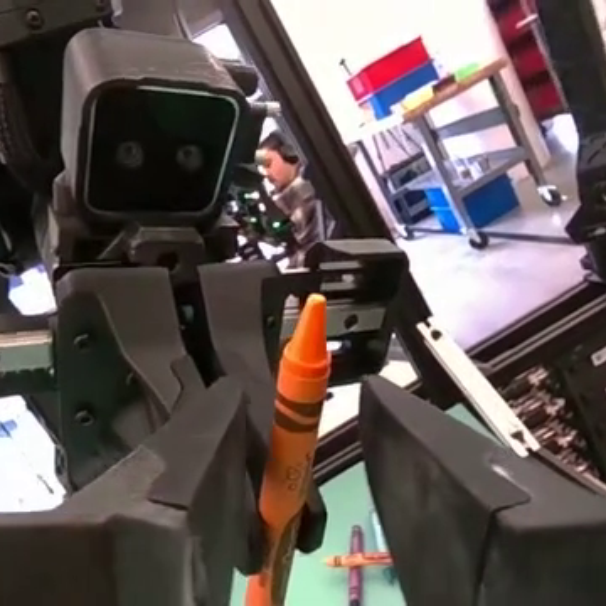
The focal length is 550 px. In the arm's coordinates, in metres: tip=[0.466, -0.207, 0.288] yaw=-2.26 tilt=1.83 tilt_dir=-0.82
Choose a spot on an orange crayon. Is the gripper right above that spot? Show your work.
Orange crayon: pixel (337, 563)
Going straight down, the gripper lands at: (309, 420)
Error right in the picture ≈ -0.039 m (measured in the arm's xy plane; from this camera angle, the point appears right of the landing spot)
Error up in the picture ≈ 0.324 m (measured in the arm's xy plane; from this camera angle, the point appears below the landing spot)
Picture right, in the arm's axes = (cos(yaw), sin(yaw)) = (cos(-2.26), sin(-2.26)) = (-0.636, -0.772)
Picture up, in the arm's axes = (-sin(yaw), cos(yaw)) = (0.772, -0.636)
Move = error right * picture right + error up * picture up = -0.039 * (-0.636, -0.772) + 0.324 * (0.772, -0.636) = (0.275, -0.176) m
Goal = tip + move = (0.466, -0.207) + (0.275, -0.176) = (0.741, -0.383) m
Length of the move = sqrt(0.275^2 + (-0.176)^2) = 0.326 m
Lined up (within 0.02 m)? 0.326 >= 0.02, so no
